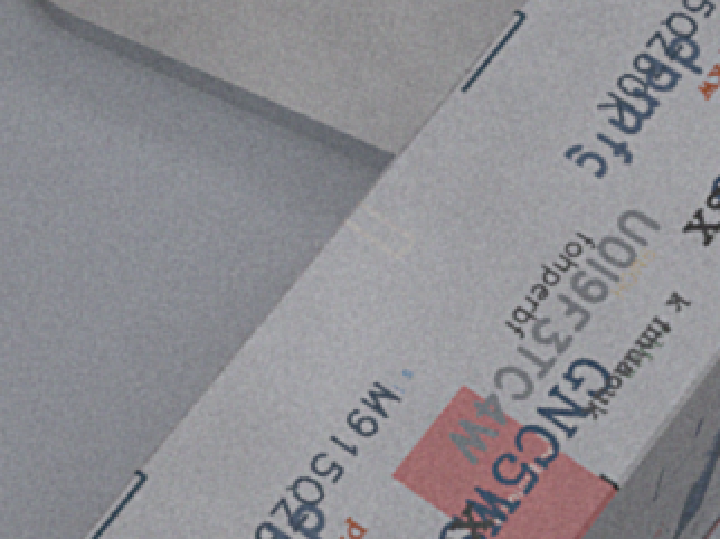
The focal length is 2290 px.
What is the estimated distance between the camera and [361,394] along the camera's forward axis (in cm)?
31.2

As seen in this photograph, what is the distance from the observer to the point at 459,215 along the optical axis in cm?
32.2

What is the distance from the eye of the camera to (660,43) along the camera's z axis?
332mm

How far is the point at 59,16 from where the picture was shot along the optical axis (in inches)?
20.02
